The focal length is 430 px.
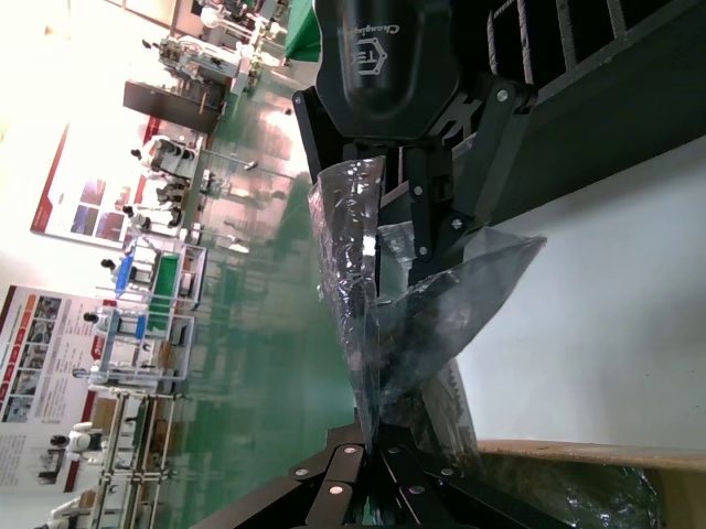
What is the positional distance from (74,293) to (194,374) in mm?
2280

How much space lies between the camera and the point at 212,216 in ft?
22.496

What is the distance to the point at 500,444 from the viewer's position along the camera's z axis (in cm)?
39.8

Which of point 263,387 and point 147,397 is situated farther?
point 147,397

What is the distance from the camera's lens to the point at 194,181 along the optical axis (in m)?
4.577

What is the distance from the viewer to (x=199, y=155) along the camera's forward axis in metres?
4.490

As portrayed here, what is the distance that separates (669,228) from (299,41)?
1657 mm

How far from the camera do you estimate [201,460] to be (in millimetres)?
4652

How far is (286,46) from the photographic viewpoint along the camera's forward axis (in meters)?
1.798

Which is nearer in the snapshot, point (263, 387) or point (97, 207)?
point (263, 387)

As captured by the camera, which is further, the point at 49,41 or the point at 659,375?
the point at 49,41

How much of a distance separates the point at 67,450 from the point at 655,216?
24.002 ft

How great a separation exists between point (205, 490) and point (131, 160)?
4989 mm

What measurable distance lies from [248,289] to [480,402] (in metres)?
4.140

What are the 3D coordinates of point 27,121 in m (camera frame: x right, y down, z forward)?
(-4.803, -2.093, 6.362)

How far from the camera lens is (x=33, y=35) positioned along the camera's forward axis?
6.360m

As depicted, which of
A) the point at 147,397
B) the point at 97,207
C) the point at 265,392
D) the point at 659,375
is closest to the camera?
the point at 659,375

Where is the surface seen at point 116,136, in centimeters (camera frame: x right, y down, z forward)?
(-364.4, -197.1, 669.3)

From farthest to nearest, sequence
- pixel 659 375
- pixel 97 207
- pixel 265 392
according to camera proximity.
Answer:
pixel 97 207 → pixel 265 392 → pixel 659 375

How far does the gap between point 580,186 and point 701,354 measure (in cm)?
19.6

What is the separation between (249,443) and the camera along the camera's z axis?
3539 millimetres

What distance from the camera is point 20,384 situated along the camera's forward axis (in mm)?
5992

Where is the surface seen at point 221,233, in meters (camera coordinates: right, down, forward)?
(-1.840, -0.419, 6.180)
